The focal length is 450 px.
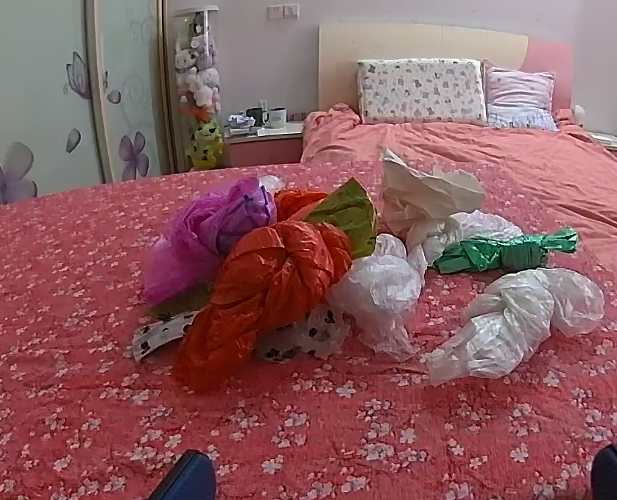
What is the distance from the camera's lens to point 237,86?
2.55 meters

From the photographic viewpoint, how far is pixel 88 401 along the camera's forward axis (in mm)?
261

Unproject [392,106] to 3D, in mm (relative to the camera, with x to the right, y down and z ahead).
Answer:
(407, -759, 2265)

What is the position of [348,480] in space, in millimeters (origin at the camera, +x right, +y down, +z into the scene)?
(16, 111, 200)

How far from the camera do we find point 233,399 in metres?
0.26

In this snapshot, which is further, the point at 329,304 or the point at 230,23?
the point at 230,23

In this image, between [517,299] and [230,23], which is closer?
[517,299]

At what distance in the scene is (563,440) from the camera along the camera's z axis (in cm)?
20.4

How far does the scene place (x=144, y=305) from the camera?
1.186ft

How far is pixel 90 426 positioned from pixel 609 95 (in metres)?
3.22

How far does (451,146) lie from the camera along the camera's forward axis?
75.11 inches

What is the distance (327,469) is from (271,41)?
2.60 meters

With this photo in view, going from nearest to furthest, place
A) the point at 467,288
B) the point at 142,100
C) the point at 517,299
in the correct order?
the point at 517,299 < the point at 467,288 < the point at 142,100

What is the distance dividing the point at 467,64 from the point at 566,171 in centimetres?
97.5

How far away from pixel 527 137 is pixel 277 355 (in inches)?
85.28

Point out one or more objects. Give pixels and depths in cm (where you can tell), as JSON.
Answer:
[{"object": "orange bag", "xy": [258, 300], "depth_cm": 26.5}, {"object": "floral-covered table", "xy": [37, 401], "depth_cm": 26.3}, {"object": "clear bag", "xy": [509, 314]}]

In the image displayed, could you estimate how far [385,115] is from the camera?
7.434ft

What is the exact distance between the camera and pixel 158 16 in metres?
2.28
